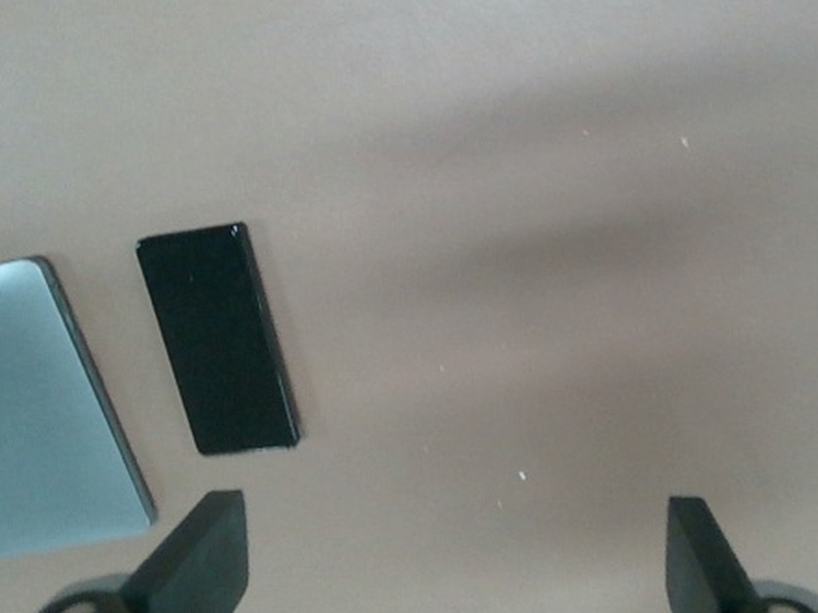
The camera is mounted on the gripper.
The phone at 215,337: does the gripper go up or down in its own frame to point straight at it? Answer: down
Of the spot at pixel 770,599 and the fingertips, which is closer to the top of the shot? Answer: the fingertips
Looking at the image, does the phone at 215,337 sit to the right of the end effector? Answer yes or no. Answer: no
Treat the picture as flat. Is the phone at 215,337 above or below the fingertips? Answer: above
